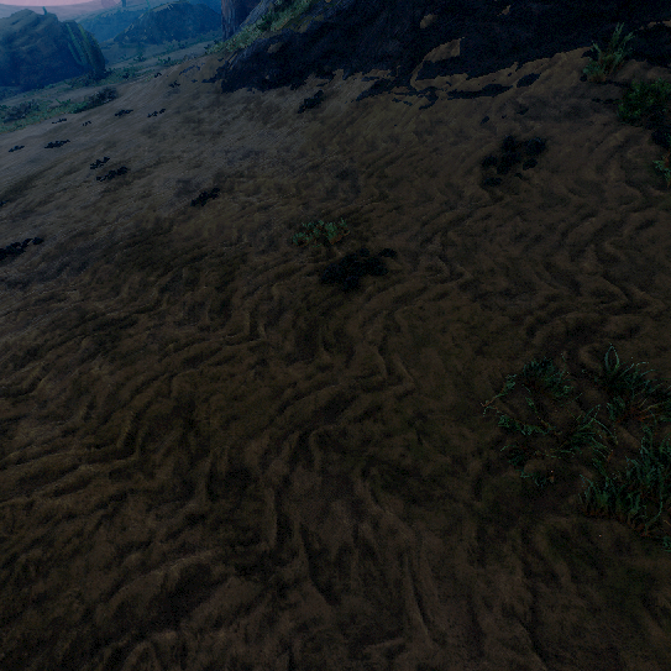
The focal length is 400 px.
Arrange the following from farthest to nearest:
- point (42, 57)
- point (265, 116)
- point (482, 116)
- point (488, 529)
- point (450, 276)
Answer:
point (42, 57) > point (265, 116) > point (482, 116) > point (450, 276) > point (488, 529)

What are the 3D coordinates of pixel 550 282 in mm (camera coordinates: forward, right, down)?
(3474, 1849, -453)

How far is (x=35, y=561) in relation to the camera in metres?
2.06

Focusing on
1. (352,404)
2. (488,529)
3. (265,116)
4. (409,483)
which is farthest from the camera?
(265,116)

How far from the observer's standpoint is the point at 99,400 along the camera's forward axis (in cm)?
318

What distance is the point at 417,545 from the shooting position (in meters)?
2.04

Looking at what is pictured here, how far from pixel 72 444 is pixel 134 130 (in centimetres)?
1173

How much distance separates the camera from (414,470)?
2404mm

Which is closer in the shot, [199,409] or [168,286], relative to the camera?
[199,409]

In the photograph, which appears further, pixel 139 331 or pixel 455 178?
pixel 455 178

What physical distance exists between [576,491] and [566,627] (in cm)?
68

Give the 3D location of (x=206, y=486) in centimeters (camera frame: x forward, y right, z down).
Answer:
(244, -81, 95)

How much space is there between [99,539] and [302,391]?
154 centimetres

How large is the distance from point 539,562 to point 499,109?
5.84m

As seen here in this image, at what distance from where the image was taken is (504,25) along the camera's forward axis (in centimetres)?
640

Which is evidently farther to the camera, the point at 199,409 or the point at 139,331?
the point at 139,331

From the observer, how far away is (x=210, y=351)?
3.56 m

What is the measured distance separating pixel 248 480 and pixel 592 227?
12.3 feet

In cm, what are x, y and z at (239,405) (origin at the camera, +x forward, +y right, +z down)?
(298, -74, 54)

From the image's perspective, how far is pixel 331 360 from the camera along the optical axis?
10.5 feet

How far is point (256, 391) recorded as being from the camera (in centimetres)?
308

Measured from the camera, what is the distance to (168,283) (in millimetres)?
4616

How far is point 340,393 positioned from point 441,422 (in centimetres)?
74
